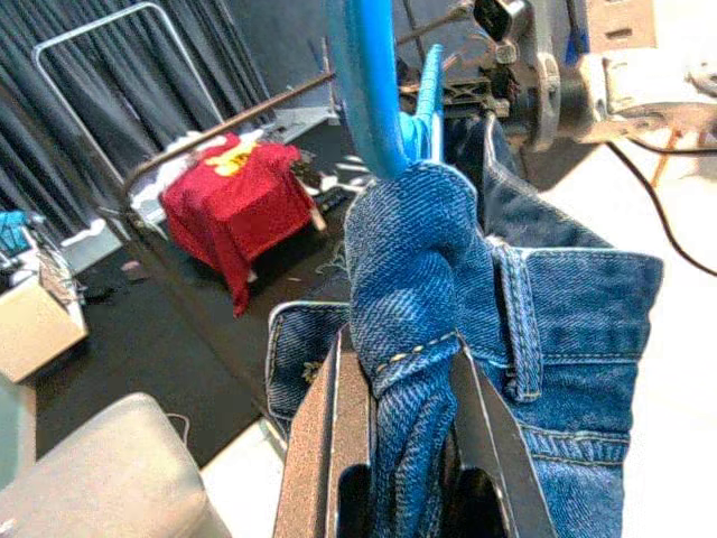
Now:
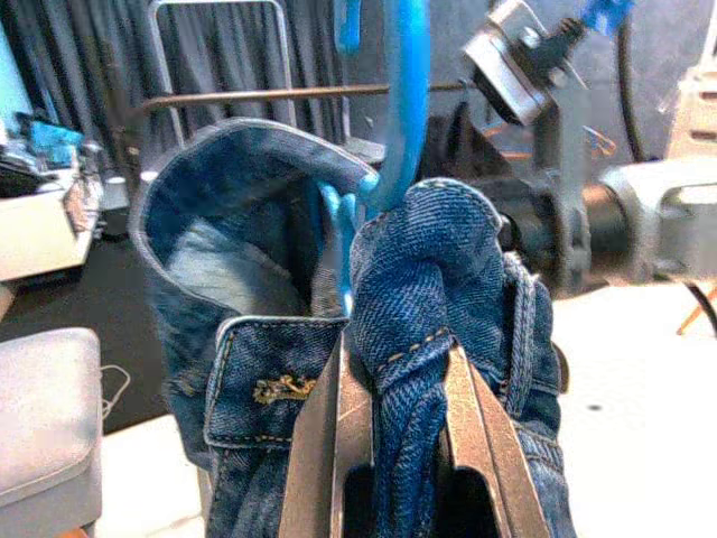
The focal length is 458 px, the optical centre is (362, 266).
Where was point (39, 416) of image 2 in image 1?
[145, 484]
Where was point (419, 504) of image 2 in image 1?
on the gripper
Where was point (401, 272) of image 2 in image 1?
moved
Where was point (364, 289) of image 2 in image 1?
on the gripper
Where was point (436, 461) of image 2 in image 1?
on the gripper
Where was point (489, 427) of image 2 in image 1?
on the gripper
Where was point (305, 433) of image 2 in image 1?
on the gripper
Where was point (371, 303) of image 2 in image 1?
on the gripper
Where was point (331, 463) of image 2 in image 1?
on the gripper
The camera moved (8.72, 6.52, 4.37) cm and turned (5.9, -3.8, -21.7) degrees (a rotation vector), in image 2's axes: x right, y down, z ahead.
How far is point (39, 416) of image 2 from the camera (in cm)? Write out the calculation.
Same point in image 1: (145, 484)
Lens distortion: small
Without the rotation = (145, 484) rotated by (-5.9, 3.8, 21.7) degrees = (98, 441)
Disparity in x = 98 - 39 = 59 px
Pixels from centre = 98 - 362 = -264 px
Depth = (focal length · move right - pixels from centre · move ahead) / disparity = (458 · 8.72 - (-264) · 4.37) / 59 = (3993.76 - (-1153.68)) / 59 = 5147.44 / 59 = 87.2 cm
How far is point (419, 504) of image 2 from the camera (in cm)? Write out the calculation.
Same point in image 1: it moves with the camera, so can't triangulate
Estimated depth ≈ 7.0 cm
